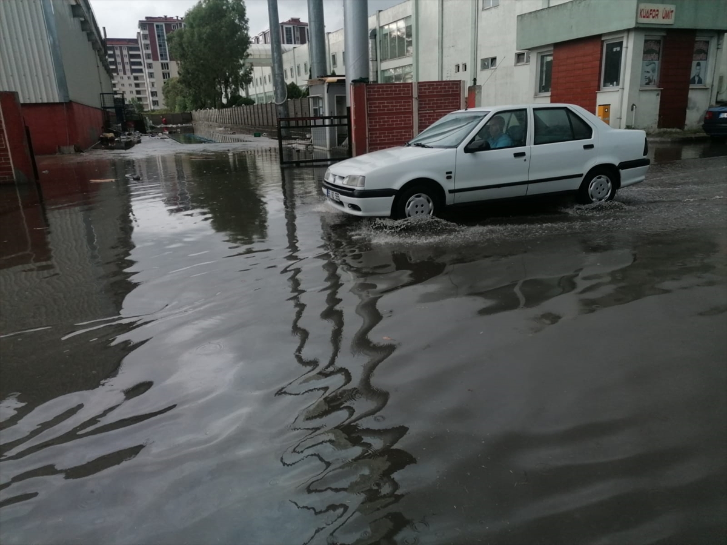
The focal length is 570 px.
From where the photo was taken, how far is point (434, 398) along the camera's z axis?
3.49m

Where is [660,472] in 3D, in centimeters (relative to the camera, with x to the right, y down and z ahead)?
(144, 97, 279)

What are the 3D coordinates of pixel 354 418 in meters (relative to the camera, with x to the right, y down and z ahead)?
(-0.05, 0.85, 3.32)

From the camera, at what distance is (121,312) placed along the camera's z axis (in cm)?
521

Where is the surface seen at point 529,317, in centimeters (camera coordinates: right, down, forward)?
(135, 37, 466)

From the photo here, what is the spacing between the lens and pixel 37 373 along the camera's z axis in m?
4.12

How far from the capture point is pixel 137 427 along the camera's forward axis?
3.38 meters

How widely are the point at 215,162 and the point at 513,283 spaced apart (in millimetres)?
15505

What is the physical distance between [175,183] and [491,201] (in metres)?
8.79

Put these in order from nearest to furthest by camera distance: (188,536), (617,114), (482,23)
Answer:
(188,536), (617,114), (482,23)

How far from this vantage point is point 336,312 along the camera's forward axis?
496 centimetres

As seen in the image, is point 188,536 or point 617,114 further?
point 617,114

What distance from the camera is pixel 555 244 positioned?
6840 mm

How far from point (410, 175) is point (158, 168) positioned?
500 inches

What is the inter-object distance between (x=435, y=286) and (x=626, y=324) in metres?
1.72

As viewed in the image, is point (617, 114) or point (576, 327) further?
point (617, 114)

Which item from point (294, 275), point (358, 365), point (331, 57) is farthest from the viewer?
point (331, 57)

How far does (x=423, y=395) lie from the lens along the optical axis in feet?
11.6

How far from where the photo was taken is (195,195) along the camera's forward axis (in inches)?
471

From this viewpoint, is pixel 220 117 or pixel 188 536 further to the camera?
pixel 220 117

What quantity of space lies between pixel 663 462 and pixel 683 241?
4665 mm

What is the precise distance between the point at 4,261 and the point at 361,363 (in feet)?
18.0

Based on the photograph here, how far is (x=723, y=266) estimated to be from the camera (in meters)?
5.77
